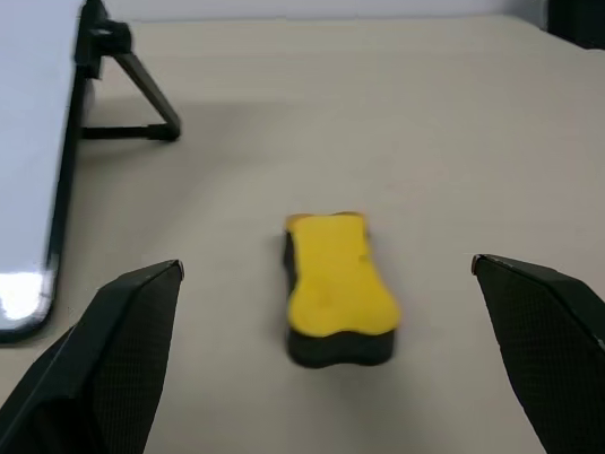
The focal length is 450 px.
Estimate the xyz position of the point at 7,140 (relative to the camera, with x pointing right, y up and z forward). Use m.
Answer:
(-0.120, 0.035, 0.174)

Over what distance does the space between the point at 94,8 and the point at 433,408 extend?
0.683ft

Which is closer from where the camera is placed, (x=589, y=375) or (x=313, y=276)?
(x=589, y=375)

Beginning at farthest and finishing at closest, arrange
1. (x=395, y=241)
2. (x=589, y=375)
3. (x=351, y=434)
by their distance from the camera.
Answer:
(x=395, y=241)
(x=351, y=434)
(x=589, y=375)

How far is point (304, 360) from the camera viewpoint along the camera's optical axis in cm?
15.4

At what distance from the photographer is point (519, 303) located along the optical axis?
86 mm

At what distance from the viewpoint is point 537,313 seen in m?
0.080

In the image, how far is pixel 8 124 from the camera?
17.7 cm

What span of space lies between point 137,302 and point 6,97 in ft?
0.518

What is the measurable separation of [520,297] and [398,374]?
81 mm

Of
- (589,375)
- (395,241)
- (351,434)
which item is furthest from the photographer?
(395,241)

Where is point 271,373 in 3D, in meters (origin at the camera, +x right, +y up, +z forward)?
(-0.011, -0.052, 0.157)

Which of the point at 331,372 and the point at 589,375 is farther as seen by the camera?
the point at 331,372

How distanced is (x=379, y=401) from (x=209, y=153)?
17.6cm

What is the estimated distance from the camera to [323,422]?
0.465 feet

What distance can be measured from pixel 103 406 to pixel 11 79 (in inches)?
7.04

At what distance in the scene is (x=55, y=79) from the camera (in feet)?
0.605

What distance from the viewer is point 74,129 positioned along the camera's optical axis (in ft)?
0.582

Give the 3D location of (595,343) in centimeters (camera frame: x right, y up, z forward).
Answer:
(4.3, -1.7, 6.7)

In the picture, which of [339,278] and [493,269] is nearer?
[493,269]

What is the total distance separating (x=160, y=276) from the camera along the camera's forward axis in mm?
87

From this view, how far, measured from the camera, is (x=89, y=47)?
181 millimetres

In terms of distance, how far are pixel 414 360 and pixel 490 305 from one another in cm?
6.9
